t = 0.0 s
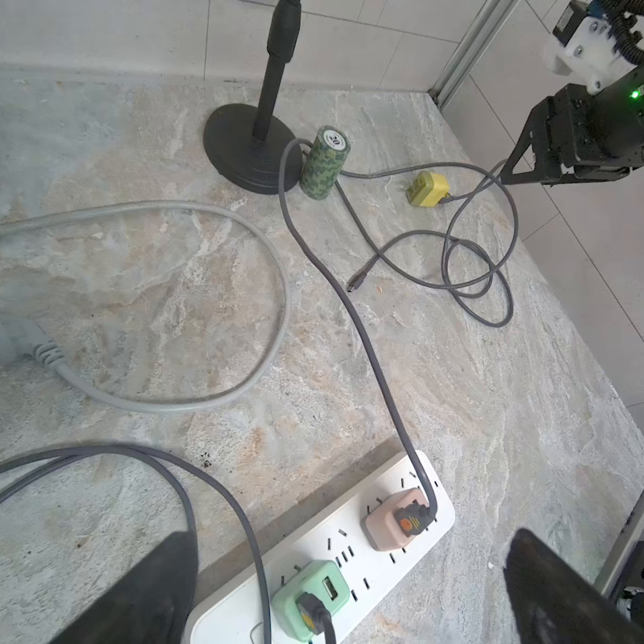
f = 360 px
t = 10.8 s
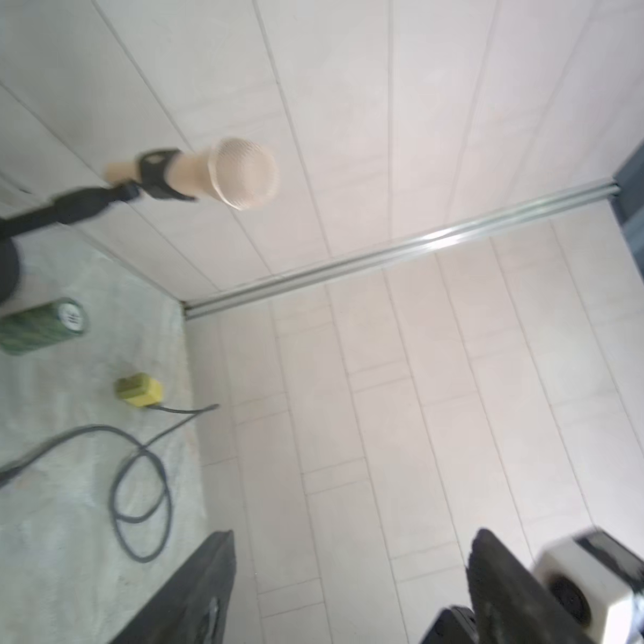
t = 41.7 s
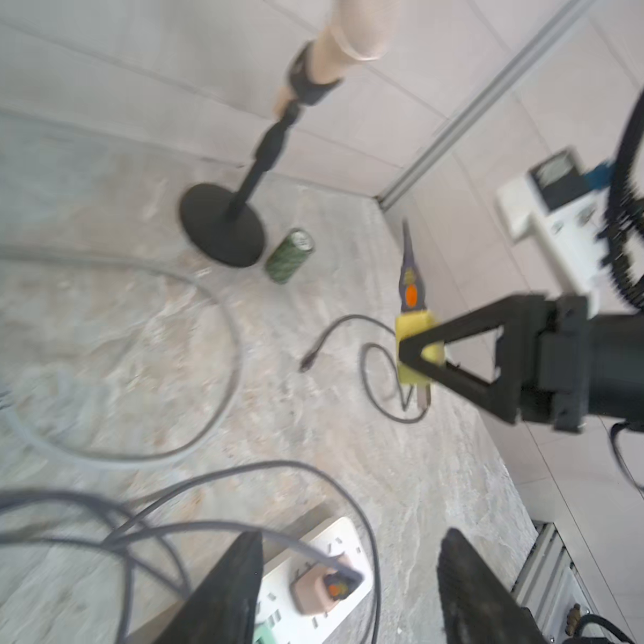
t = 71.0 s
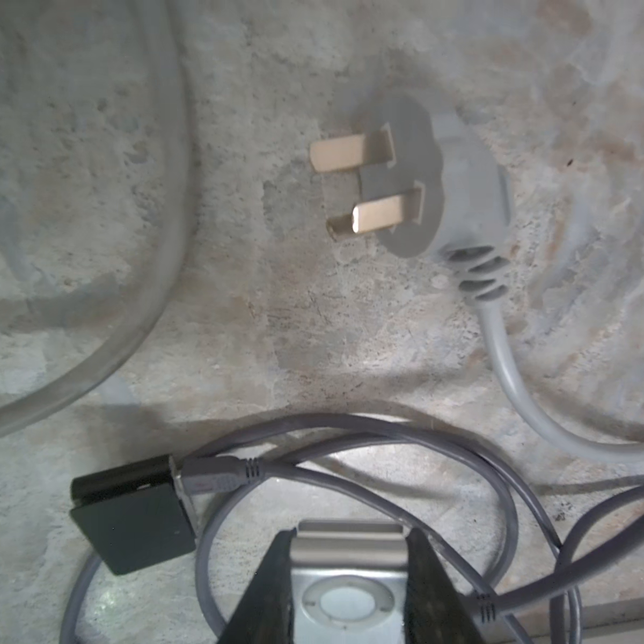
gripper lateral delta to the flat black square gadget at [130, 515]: 0.07 m to the left
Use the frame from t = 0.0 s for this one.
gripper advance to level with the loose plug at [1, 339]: 0.15 m
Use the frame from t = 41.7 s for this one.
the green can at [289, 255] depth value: 0.46 m
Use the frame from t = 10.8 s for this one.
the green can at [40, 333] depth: 0.34 m
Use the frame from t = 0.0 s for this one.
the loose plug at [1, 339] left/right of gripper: Left
